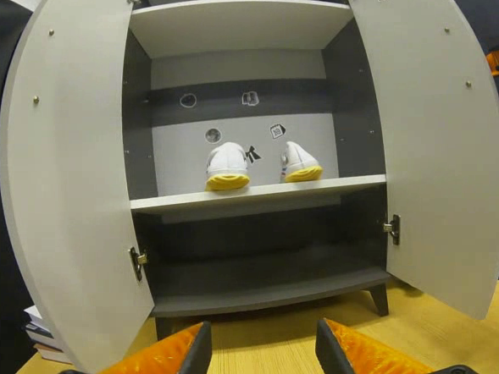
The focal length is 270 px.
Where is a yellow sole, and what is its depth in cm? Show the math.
Position in the image: (221, 182)
Edges: (206, 182), (247, 182)
Size in pixels = 247 - 206 = 41 px
Real size ≈ 6.2 cm
Depth = focal length · real size / size in pixels = 270 · 6.2 / 41 = 40.8 cm
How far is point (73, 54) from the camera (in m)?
0.207
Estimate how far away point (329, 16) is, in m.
0.464
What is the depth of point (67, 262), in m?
0.212
